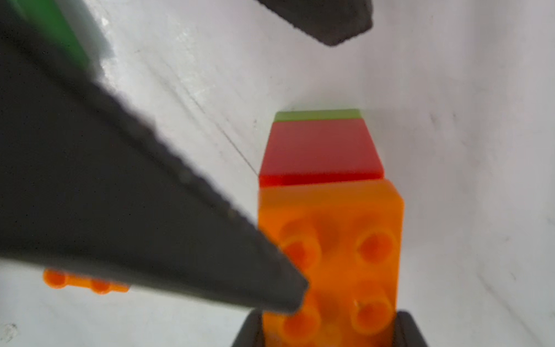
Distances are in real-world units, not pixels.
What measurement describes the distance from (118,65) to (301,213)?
0.304 ft

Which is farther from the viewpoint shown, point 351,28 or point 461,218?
point 461,218

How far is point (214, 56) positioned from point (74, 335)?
135mm

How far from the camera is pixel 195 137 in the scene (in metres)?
0.14

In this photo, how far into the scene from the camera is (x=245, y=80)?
0.433 feet

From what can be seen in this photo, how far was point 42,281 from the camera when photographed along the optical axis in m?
0.17

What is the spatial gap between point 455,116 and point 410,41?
0.03 meters

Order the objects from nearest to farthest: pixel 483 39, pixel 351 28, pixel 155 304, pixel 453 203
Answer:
1. pixel 351 28
2. pixel 483 39
3. pixel 453 203
4. pixel 155 304

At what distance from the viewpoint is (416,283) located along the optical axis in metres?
0.16

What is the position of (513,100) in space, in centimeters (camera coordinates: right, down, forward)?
(8.9, -2.5, 12.6)

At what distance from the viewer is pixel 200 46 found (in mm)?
129

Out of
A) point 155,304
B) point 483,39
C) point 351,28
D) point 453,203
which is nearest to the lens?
point 351,28

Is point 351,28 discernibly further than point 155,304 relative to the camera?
No

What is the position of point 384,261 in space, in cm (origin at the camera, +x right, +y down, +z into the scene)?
(2.3, 1.7, 7.8)

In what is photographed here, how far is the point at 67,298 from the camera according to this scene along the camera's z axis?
178mm

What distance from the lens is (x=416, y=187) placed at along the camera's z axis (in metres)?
0.14

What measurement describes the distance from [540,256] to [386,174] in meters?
0.08

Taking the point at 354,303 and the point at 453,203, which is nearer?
the point at 354,303

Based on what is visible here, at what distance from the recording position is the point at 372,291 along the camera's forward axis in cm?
8.0

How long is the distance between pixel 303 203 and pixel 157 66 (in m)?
0.08

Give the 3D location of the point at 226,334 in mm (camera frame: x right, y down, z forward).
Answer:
(-21, 66, 179)

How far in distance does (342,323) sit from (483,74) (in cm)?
9.6

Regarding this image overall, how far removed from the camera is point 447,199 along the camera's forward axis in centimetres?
14.4
